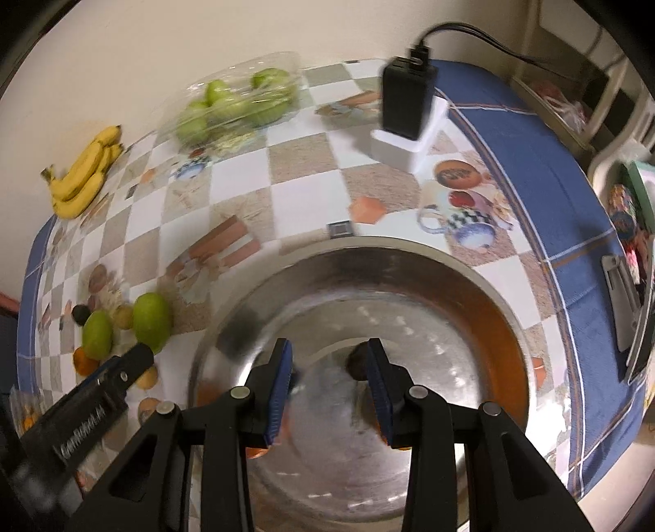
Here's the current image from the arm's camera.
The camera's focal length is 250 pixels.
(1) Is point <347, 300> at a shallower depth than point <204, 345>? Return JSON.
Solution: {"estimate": false}
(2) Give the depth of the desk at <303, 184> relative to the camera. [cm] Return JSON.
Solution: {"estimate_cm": 21.5}
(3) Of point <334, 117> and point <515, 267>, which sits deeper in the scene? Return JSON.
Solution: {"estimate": "point <334, 117>"}
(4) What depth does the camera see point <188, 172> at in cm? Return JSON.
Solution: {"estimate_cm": 24.6}
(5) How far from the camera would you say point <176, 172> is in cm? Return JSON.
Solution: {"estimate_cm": 25.1}
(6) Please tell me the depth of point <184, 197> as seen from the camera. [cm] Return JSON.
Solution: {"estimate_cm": 23.3}
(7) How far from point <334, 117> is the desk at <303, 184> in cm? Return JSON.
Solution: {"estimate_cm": 10.7}
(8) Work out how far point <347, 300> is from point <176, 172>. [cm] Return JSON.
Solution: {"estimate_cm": 26.3}
